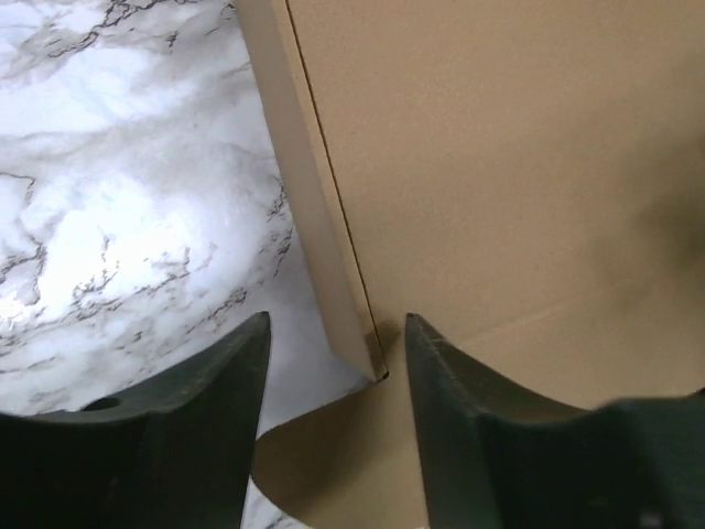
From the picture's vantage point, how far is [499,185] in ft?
0.556

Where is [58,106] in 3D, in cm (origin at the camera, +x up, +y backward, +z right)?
(6.7, -17.5, -12.2)

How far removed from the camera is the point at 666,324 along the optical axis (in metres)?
0.199

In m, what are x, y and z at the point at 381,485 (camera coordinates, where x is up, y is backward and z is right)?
(-0.077, -0.153, 0.009)

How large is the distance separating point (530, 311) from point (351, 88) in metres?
0.109

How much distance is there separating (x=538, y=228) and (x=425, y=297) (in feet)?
0.187

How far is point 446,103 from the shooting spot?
16.3cm

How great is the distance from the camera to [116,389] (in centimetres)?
18.1

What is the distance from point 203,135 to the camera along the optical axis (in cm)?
19.3

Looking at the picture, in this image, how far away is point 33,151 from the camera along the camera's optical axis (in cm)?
17.2

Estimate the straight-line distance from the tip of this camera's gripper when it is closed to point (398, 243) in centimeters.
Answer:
3.6

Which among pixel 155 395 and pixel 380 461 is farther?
pixel 380 461

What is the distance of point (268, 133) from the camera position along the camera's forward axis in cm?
20.2

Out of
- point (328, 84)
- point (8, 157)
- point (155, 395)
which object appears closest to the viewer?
point (155, 395)

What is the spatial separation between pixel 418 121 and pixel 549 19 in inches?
3.08

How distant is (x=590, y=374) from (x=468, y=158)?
0.105 m

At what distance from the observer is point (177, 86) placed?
0.189 m

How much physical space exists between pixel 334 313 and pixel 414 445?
60mm

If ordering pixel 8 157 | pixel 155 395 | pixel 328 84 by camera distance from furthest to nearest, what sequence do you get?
pixel 8 157 → pixel 328 84 → pixel 155 395

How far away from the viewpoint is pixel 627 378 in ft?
0.624

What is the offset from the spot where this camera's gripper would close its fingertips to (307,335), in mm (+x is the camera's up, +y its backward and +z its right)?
(-13, -58, -16)

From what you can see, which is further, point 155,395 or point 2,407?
point 2,407

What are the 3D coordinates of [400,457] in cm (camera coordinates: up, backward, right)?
(-6.8, -15.5, 1.6)

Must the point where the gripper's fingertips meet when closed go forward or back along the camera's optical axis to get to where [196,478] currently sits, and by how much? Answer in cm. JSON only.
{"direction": "back", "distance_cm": 7.1}

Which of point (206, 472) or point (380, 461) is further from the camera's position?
point (380, 461)

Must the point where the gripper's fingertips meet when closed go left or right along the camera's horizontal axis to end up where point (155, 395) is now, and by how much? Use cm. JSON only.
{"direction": "left", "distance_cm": 3.0}
